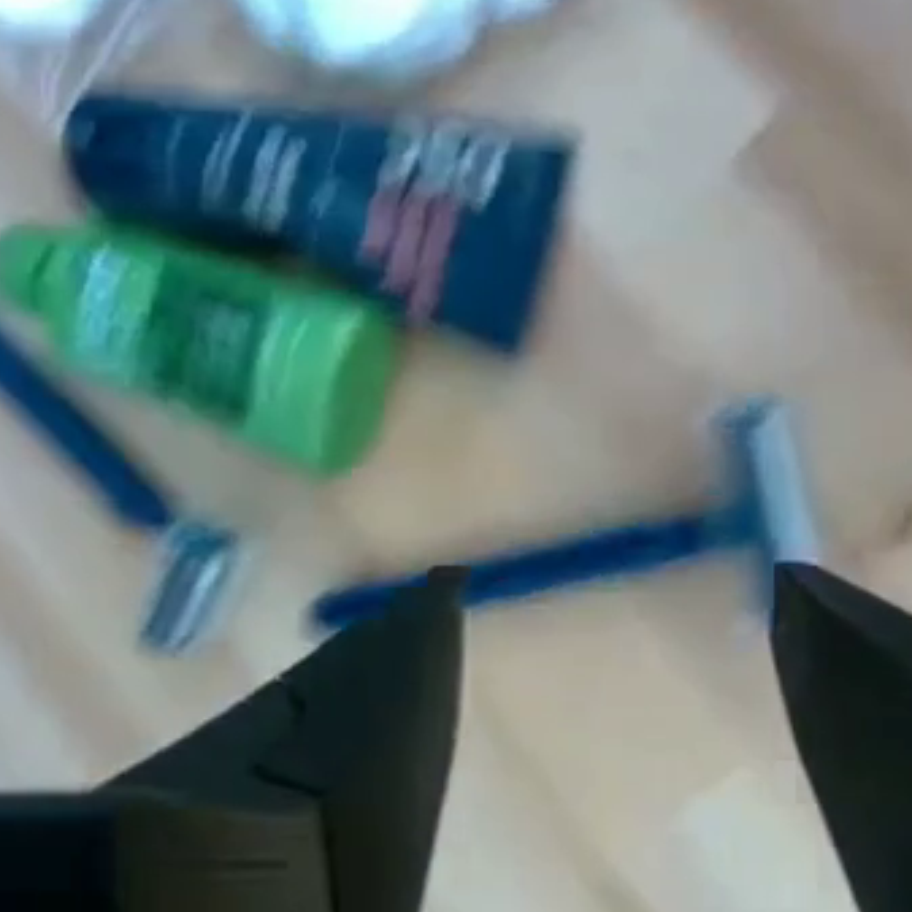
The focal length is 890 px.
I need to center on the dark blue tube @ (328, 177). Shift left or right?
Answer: left
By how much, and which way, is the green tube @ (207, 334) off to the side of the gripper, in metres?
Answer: 0.081 metres to the left
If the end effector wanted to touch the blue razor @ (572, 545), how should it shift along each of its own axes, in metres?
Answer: 0.007 metres to the left; 0.025 metres down; 0.072 metres forward
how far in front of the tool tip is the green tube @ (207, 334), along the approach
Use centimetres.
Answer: 8.0 centimetres
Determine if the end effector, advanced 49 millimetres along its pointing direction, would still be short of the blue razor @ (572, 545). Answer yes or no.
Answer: yes
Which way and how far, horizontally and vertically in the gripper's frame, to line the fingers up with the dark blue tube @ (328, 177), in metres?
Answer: 0.055 metres to the left; 0.048 metres up
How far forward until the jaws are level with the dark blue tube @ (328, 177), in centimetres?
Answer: 8.5 centimetres
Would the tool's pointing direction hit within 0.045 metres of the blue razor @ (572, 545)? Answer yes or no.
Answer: yes
